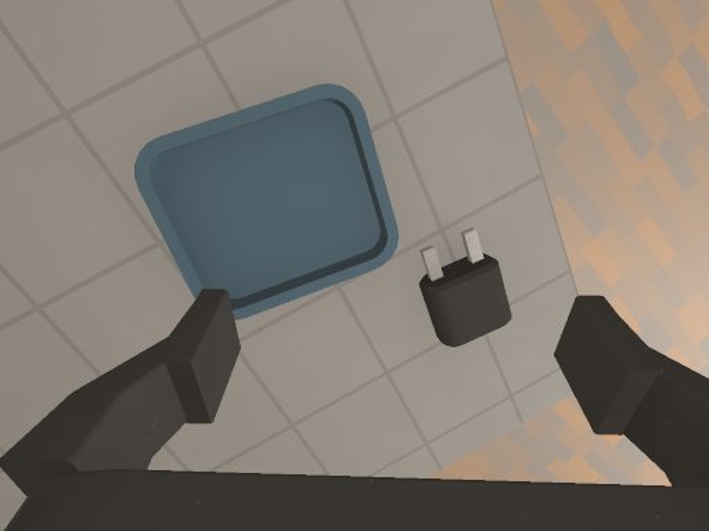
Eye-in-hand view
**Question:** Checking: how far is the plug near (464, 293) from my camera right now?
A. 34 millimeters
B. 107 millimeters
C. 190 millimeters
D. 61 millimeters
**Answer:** C.

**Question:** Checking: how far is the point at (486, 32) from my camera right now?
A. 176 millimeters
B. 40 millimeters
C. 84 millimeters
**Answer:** A.

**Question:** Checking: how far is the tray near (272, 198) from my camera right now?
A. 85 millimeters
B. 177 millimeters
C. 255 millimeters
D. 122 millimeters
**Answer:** B.

